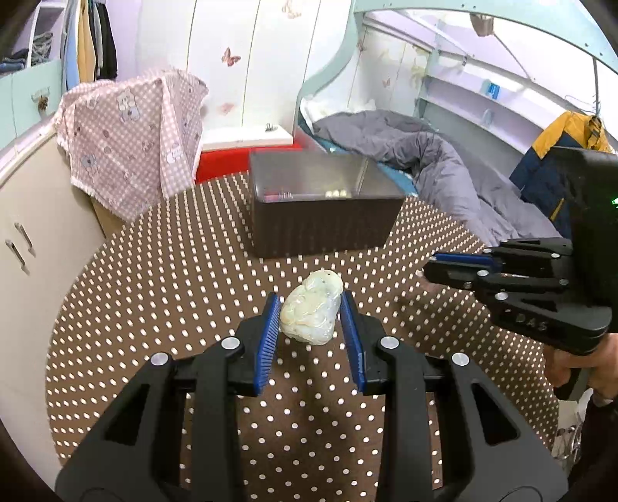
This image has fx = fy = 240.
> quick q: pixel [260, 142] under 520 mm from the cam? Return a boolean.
False
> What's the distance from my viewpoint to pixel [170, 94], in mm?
590 mm
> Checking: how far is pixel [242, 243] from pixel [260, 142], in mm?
1240 mm
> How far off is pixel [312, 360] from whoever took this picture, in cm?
16.0 cm
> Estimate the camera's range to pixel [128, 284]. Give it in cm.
17.0 cm
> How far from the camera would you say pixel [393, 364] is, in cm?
6.9 cm
